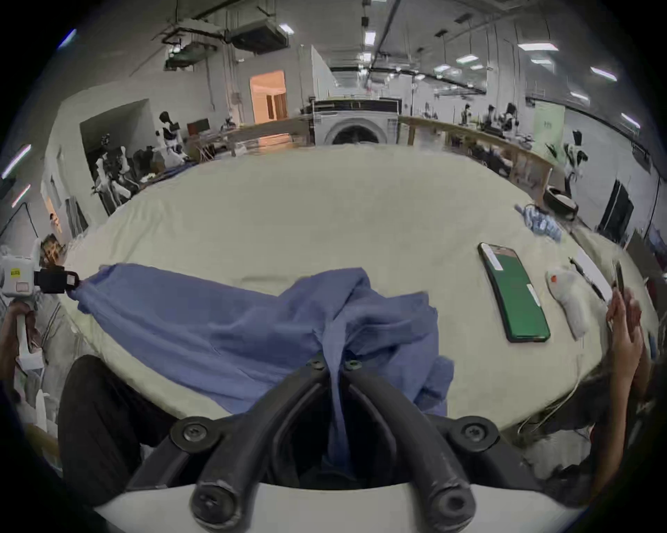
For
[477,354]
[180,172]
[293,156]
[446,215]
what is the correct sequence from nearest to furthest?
1. [477,354]
2. [446,215]
3. [293,156]
4. [180,172]

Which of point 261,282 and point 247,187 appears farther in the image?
point 247,187

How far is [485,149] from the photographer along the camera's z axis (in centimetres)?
300.2

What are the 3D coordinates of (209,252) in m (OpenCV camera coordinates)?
(-0.194, -0.023, 0.270)

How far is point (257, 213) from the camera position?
0.349 m

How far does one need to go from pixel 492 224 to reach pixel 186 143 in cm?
576.0

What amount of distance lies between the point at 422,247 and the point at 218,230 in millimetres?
339

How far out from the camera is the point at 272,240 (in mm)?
280

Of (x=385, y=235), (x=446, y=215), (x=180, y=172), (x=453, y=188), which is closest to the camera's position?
(x=385, y=235)

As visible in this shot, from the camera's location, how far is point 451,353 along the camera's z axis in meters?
0.150

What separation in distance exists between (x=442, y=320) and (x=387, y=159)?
60.7 cm

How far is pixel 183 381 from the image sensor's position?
5.13 inches

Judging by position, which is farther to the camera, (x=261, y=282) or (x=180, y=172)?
(x=180, y=172)

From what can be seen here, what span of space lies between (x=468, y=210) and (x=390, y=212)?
18.3cm

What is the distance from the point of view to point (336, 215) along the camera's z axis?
1.059 ft

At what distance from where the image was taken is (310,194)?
0.394 metres

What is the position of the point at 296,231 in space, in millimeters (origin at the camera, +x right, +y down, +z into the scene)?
(-56, -53, 293)

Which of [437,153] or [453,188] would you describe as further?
[437,153]

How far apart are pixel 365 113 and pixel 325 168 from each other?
3.118 feet

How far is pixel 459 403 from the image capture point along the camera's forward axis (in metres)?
0.117

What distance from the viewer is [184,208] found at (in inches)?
16.61

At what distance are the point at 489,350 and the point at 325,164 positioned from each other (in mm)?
609

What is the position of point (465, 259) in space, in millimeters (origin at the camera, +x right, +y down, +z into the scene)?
(183, -10, 236)
